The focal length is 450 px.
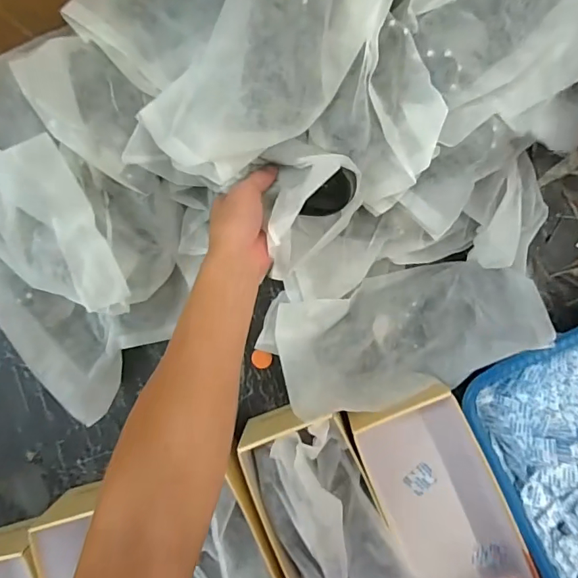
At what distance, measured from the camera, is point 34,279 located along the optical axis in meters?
0.50

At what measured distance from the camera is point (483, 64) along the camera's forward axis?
427mm

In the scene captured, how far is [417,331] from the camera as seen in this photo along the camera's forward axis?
536mm

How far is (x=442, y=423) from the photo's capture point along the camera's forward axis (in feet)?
1.97

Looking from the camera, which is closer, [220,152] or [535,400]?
[220,152]

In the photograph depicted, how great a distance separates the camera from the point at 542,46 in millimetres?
412

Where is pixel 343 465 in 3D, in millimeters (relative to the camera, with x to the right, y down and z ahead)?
(62, 203, 540)

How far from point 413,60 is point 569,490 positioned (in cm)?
52.7

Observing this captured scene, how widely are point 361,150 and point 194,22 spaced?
8.35 inches

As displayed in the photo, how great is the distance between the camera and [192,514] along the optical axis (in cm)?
32.7

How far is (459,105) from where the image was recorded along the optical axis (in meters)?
0.44

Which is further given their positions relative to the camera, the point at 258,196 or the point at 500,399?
the point at 500,399

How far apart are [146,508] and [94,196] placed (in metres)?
0.33

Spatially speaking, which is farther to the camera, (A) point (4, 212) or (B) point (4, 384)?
(B) point (4, 384)

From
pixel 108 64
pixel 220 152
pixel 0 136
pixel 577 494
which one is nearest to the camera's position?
pixel 220 152

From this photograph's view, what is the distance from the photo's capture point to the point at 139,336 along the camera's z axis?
0.58 m

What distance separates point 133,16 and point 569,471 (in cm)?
70.4

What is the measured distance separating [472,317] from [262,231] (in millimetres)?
254

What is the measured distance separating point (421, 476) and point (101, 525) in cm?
42.7

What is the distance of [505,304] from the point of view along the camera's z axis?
49.7 cm

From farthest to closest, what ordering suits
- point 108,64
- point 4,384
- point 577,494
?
1. point 4,384
2. point 577,494
3. point 108,64

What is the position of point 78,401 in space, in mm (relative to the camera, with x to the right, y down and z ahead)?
(-250, 131, 537)

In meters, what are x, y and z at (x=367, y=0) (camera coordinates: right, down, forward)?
(0.069, -0.257, 0.394)
